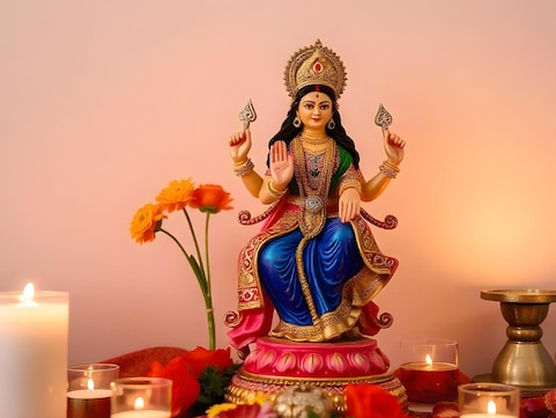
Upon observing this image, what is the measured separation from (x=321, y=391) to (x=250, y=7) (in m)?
0.93

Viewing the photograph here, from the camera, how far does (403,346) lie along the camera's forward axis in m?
1.55

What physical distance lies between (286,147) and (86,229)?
53cm

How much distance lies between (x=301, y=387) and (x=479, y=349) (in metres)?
0.70

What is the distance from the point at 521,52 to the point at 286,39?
1.61ft

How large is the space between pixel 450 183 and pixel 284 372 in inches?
25.1

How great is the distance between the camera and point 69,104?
180cm

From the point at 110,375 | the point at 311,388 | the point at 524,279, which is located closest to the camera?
the point at 311,388

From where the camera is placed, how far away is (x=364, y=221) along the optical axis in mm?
1463

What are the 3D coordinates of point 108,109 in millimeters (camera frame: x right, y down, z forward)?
(-350, -205, 1805)

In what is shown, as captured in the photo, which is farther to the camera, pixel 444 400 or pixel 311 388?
pixel 444 400

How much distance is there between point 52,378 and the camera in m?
1.12

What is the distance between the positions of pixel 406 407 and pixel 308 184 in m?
0.40

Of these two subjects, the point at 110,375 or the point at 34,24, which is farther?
the point at 34,24

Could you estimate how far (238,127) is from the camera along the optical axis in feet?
5.92

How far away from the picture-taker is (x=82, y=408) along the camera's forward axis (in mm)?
1358

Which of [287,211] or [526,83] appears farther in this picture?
[526,83]

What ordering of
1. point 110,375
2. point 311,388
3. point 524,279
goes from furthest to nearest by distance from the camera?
1. point 524,279
2. point 110,375
3. point 311,388

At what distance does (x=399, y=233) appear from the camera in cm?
178

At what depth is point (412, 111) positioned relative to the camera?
70.6 inches

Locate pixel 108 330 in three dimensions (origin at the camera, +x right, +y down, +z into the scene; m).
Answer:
(-0.34, 0.25, 1.77)

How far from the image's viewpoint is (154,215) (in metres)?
1.49

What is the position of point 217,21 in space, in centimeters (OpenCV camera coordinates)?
(-12, -39, 181)
